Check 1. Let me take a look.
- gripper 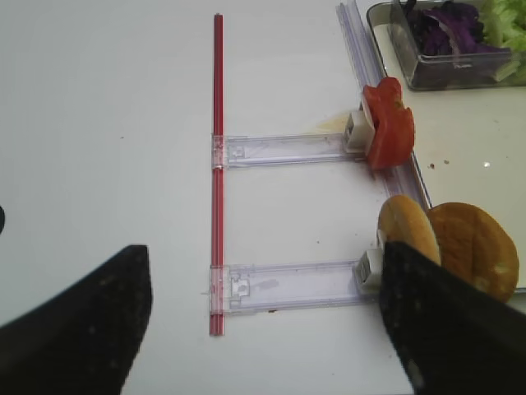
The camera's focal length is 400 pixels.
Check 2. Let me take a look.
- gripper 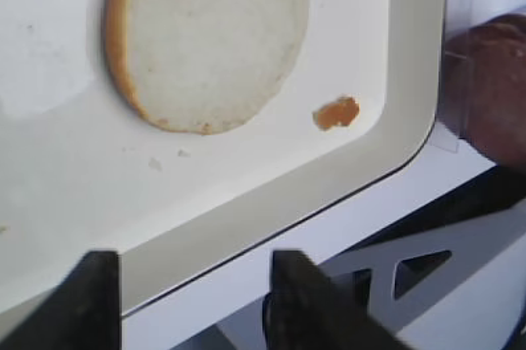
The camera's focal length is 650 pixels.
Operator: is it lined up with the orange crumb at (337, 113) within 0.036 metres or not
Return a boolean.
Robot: false
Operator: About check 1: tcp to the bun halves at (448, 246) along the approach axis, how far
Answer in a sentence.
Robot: It's 0.146 metres.
